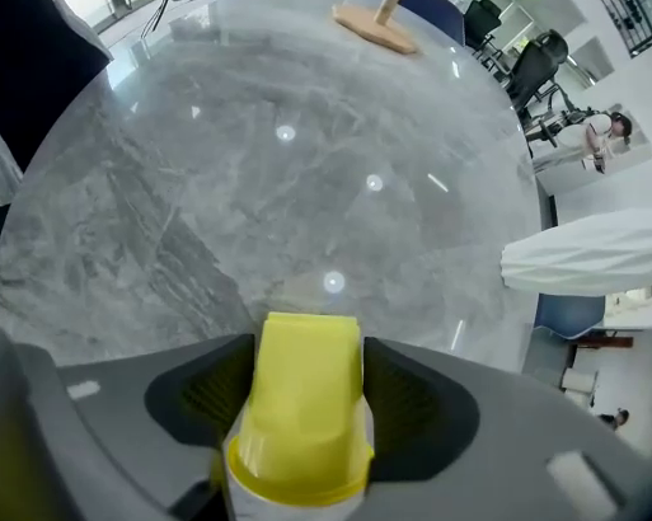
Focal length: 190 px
How far is the surface at column 312, row 145 from where the picture was taken? Don't use digits. -> thirteen centimetres
How far off is the surface at column 350, row 216 from whoever took this picture? Don't use digits. -> fourteen centimetres
Roughly how far is the surface at column 350, row 216 from the surface at column 312, row 145 in the actual scene? Don't use digits. -> six centimetres
